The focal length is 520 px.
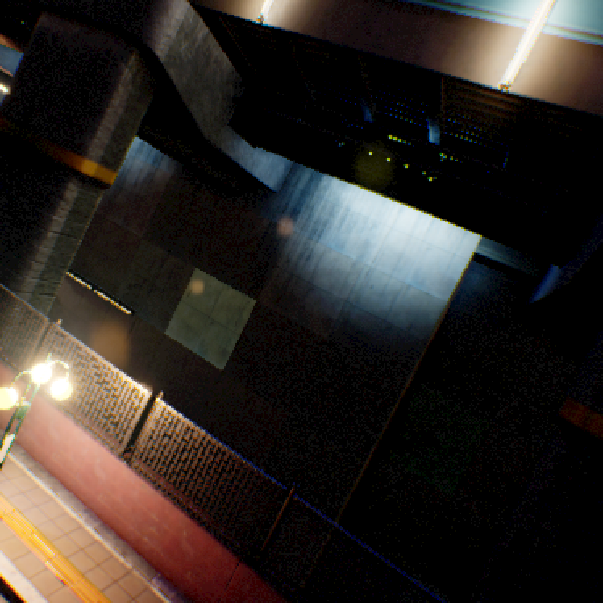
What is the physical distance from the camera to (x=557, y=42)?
8976 millimetres

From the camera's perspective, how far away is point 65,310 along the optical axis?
22.3 metres

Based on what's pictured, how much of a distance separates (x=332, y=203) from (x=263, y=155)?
10.9 feet

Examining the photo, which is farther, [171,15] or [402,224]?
[402,224]

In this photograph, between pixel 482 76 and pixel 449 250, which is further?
pixel 449 250

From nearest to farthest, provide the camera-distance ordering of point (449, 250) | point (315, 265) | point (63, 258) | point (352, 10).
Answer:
1. point (352, 10)
2. point (63, 258)
3. point (449, 250)
4. point (315, 265)

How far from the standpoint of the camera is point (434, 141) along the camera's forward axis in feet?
41.1

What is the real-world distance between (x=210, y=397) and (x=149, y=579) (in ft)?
40.6

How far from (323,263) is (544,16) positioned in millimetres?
11140

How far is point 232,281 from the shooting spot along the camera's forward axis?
20026mm

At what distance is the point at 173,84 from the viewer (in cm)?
1165

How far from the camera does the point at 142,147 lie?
2163 cm

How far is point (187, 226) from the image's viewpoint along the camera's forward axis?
20.7 m

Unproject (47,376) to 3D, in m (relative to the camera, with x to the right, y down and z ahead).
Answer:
(-3.74, 1.09, 7.26)

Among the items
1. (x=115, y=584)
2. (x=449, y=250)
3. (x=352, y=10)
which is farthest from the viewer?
(x=449, y=250)

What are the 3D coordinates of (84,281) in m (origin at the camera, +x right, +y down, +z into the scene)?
(-8.81, -0.85, 19.90)

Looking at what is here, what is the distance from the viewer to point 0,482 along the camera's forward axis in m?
7.78

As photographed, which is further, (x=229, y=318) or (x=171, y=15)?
(x=229, y=318)

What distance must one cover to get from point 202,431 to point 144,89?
326 inches

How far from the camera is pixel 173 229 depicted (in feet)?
68.7

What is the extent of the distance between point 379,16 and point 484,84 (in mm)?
2454

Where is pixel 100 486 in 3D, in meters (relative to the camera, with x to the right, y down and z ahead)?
(-3.29, 2.98, 8.29)

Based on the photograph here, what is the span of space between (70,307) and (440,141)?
17339 millimetres
